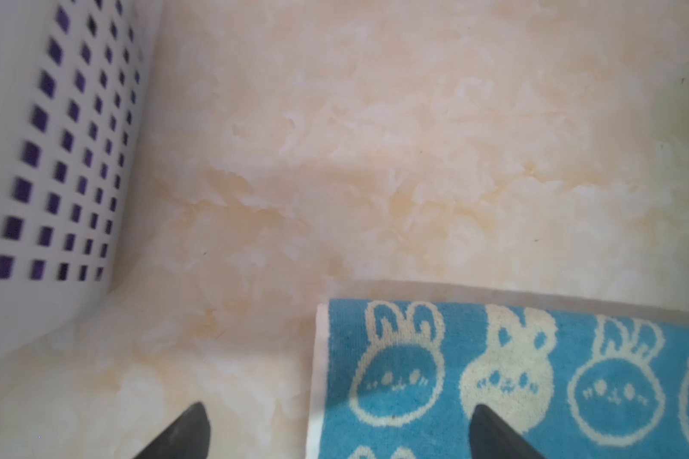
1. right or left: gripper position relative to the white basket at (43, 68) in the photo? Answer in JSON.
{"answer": "right"}
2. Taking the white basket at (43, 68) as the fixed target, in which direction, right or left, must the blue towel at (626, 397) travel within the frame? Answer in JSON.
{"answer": "left"}
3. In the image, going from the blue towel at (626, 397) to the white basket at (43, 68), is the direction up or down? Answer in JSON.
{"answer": "up"}
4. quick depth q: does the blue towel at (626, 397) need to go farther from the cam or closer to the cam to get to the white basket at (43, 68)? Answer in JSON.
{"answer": "closer"}
